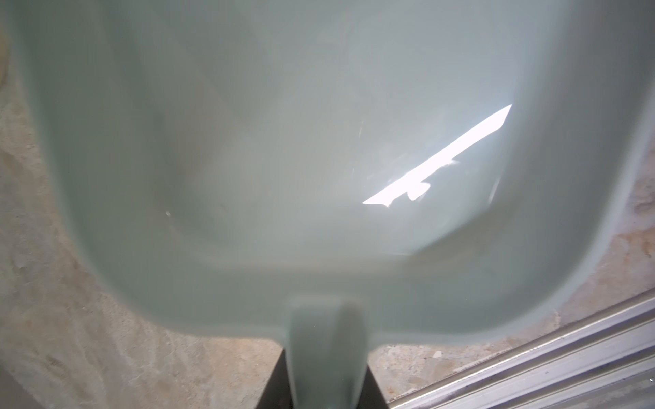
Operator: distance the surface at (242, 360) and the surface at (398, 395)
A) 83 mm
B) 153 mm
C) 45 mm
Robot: B
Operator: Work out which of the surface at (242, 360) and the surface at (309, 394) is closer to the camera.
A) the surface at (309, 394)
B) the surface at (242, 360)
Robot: A
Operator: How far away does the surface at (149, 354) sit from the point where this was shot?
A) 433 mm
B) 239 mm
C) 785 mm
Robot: B
